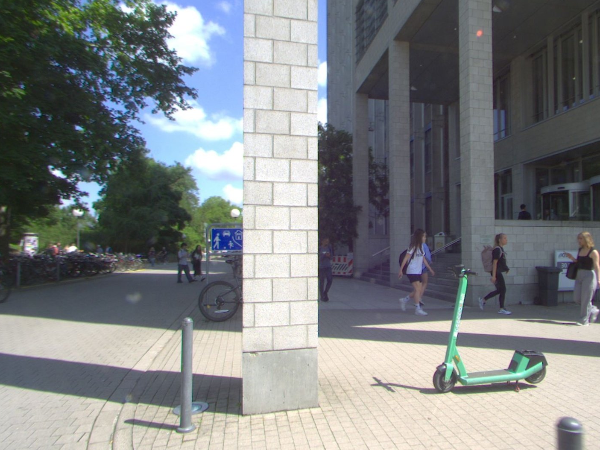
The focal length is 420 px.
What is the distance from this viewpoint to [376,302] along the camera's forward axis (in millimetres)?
10928

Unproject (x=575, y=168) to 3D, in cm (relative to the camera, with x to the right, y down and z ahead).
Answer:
(1214, -242, 1740)

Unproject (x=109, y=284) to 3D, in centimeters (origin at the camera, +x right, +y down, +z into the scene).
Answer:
(-733, 222, 1714)

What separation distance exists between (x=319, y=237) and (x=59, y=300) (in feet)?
33.0

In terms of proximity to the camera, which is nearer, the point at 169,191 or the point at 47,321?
the point at 47,321

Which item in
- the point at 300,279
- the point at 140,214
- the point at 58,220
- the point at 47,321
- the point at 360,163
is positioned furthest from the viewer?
the point at 58,220

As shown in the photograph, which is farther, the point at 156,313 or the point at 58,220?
the point at 58,220

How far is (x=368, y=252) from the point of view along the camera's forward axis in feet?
67.3

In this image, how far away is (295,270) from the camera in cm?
365

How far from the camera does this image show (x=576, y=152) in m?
13.6

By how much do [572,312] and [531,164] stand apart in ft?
28.1

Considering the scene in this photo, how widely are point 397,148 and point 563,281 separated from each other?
7447mm

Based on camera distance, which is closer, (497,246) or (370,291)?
(497,246)

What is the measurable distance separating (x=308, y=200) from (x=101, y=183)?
2054 cm

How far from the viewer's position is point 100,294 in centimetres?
1297

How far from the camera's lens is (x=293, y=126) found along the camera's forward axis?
3.71 metres

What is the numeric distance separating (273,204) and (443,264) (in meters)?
12.8

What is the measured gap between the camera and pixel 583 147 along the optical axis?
1294 centimetres

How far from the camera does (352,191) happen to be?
2164 centimetres

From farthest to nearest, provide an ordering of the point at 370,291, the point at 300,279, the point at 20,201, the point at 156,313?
the point at 20,201 → the point at 370,291 → the point at 156,313 → the point at 300,279

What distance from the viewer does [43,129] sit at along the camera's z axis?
1436 cm

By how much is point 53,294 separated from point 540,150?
16.8 m

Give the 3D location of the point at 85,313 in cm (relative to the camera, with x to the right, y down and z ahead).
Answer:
(-451, 181, 940)
